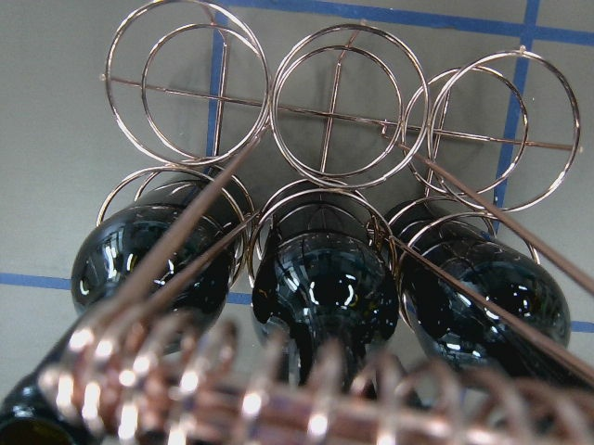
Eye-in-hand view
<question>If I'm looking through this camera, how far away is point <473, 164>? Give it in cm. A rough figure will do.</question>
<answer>approximately 35 centimetres</answer>
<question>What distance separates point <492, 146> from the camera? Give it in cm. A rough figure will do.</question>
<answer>approximately 34 centimetres</answer>
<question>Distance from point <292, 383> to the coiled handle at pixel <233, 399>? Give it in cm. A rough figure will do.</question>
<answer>approximately 4 centimetres</answer>
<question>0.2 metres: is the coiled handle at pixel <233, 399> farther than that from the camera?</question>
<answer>nope</answer>
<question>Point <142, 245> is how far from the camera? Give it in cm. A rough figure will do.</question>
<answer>approximately 18 centimetres</answer>
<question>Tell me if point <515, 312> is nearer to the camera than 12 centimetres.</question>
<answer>nope</answer>
